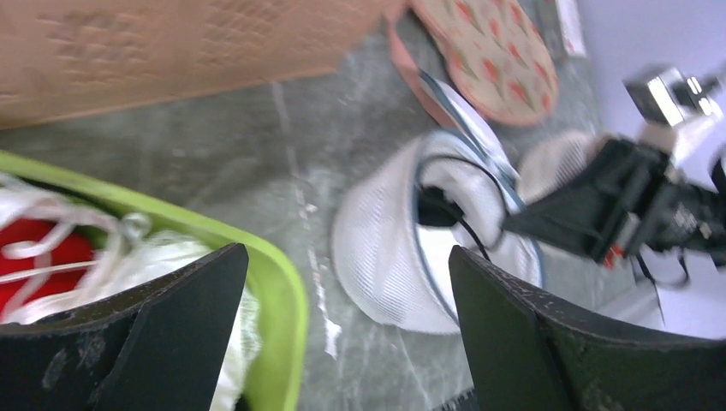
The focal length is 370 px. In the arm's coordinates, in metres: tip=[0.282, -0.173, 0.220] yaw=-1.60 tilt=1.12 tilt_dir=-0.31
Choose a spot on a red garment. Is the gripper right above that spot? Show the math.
Red garment: at (74, 250)
Spot straight below the gripper: (261, 257)
Gap right in the picture ≈ -0.115 m
Gap up in the picture ≈ 0.003 m
Picture right, in the arm's axes = (cos(yaw), sin(yaw)) = (cos(-1.60), sin(-1.60)) = (-0.029, -1.000)
Picture up, in the arm's axes = (-sin(yaw), cos(yaw)) = (1.000, -0.029)
Move = gap right × picture right + gap up × picture up = -0.115 × (-0.029, -1.000) + 0.003 × (1.000, -0.029) = (0.006, 0.115) m
Target = tip + move = (0.282, -0.173) + (0.006, 0.115) = (0.288, -0.058) m
Distance to move = √(0.006² + 0.115²) = 0.115 m
Lined up (within 0.02 m)? 0.115 ≥ 0.02, so no
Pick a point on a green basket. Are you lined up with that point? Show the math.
Green basket: at (273, 282)
Spot straight below the gripper: (261, 257)
Gap right in the picture ≈ 0.019 m
Gap up in the picture ≈ -0.019 m
Picture right, in the arm's axes = (cos(yaw), sin(yaw)) = (cos(-1.60), sin(-1.60)) = (-0.029, -1.000)
Picture up, in the arm's axes = (-sin(yaw), cos(yaw)) = (1.000, -0.029)
Move = gap right × picture right + gap up × picture up = 0.019 × (-0.029, -1.000) + (-0.019) × (1.000, -0.029) = (-0.020, -0.018) m
Target = tip + move = (0.282, -0.173) + (-0.020, -0.018) = (0.262, -0.191) m
Distance to move = √((-0.020)² + (-0.018)²) = 0.027 m
Lined up (within 0.02 m)? 0.027 ≥ 0.02, so no
